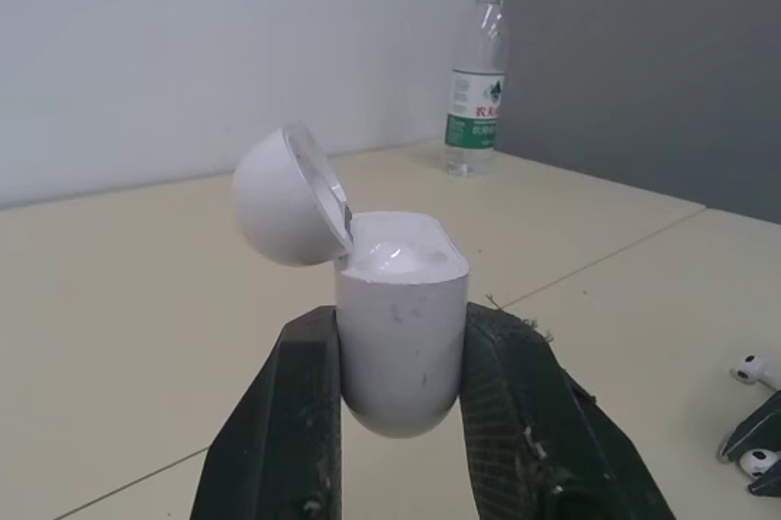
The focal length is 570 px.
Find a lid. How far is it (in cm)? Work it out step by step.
Pixel: (291, 210)
Opposite edges: (260, 143), (317, 263)
Span in pixels = √((317 − 260)² + (263 − 143)²) = 133 px
True span ≈ 1.9 cm
Distance = focal length × true span ÷ span in pixels = 570 × 1.9 ÷ 133 = 8.1 cm
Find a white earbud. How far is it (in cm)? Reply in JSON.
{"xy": [749, 371], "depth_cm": 32.4}
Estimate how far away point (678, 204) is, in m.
0.662
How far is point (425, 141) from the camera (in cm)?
86.7
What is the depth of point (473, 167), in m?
0.714
